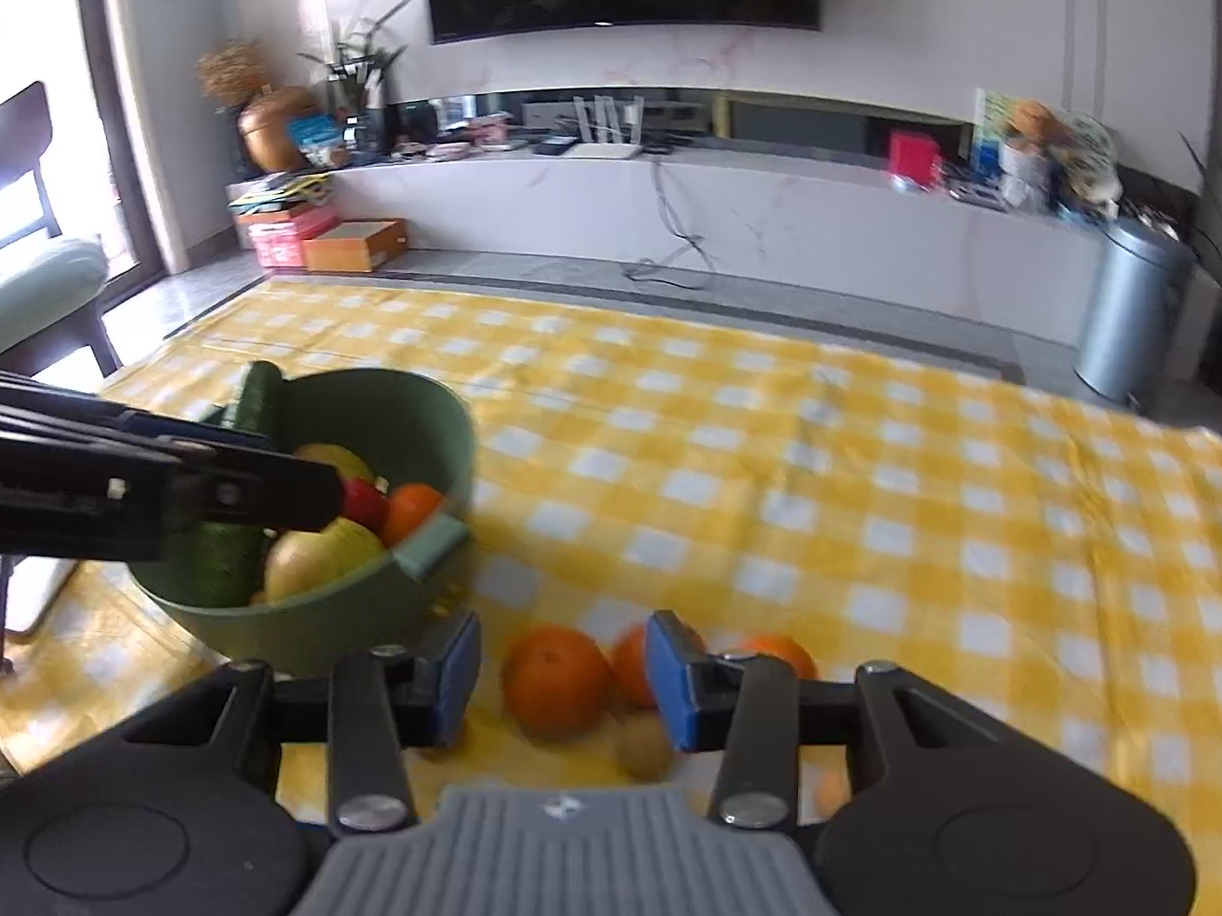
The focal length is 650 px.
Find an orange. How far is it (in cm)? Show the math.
Pixel: (557, 674)
Opposite edges: (501, 682), (610, 682)
Apparent size = 610 - 501 = 109 px
Real size ≈ 4.6 cm
Depth = focal length · real size / apparent size = 650 · 4.6 / 109 = 27.4 cm
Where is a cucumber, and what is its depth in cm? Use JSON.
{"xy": [229, 553], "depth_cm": 30.9}
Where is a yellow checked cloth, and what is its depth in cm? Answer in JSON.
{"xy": [1069, 565], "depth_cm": 30.3}
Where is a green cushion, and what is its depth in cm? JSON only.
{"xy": [55, 275], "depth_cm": 74.4}
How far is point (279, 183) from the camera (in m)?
2.000
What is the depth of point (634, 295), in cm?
161.2
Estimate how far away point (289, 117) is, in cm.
201.1
